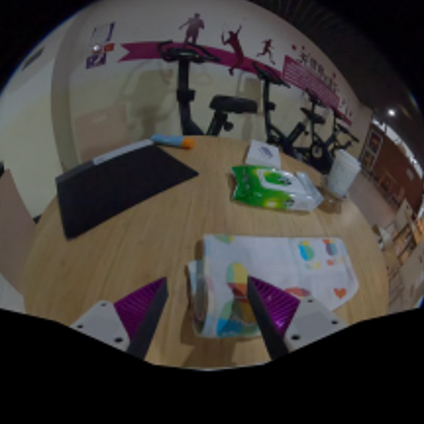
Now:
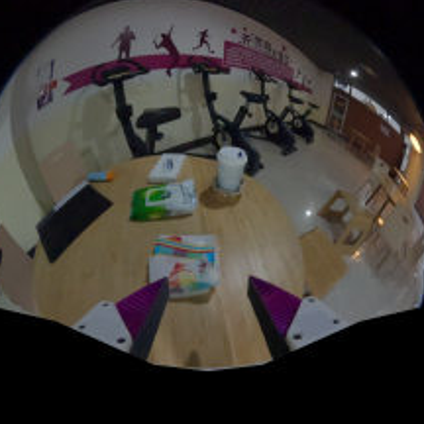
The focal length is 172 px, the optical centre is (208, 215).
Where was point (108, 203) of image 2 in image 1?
[192, 172]
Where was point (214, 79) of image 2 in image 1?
[273, 90]
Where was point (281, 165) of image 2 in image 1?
hidden
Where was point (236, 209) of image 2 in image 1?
[342, 217]
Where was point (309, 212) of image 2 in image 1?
hidden
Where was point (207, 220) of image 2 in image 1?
[324, 223]
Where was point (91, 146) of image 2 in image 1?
[136, 124]
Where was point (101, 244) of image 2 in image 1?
[185, 225]
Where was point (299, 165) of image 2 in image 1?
hidden
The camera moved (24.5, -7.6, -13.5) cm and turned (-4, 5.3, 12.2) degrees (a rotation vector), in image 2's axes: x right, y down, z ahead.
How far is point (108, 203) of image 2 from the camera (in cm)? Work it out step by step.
Same point in image 1: (192, 172)
Lens distortion: too large to triangulate
Depth by eye ~ 52.5 cm
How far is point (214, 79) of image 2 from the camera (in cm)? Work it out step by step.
Same point in image 1: (273, 90)
Lens distortion: too large to triangulate
Depth by eye ~ 193.0 cm
